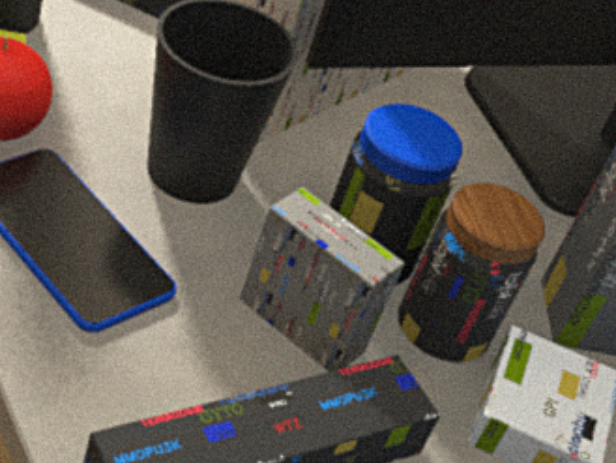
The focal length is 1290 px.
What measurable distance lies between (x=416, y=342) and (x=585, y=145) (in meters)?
0.28

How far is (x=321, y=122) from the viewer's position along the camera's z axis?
94.1 centimetres

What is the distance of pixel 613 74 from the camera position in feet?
3.53

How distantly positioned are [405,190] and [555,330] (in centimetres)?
14.9

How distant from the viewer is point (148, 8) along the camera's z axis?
0.98m

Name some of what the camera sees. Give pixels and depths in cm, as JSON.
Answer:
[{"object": "cup", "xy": [208, 109], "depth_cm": 77.6}, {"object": "jar", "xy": [470, 272], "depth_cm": 74.2}, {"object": "box", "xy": [545, 411], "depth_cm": 74.9}]

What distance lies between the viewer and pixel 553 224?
0.93 meters

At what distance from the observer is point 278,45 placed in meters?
0.82

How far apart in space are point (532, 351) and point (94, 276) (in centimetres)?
26.6

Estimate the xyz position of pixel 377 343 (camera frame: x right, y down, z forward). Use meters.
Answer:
(0.042, 0.069, 0.793)

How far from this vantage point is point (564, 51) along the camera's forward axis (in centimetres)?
92.8

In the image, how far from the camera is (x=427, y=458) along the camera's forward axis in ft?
2.42

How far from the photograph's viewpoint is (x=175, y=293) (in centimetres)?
76.9

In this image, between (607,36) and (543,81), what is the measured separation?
113mm

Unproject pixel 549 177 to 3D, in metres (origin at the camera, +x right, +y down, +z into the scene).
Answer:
(0.174, -0.039, 0.949)
